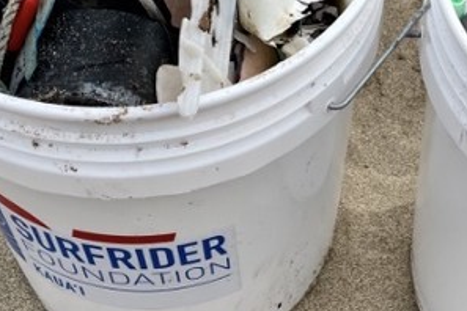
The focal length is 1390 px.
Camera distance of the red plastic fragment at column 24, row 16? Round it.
That's 92 cm.

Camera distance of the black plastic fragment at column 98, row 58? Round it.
That's 89 cm.

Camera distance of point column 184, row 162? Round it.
That's 87 cm.

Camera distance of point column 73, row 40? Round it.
That's 91 cm.

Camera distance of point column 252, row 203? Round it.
That's 95 cm.

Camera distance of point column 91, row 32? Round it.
That's 91 cm.

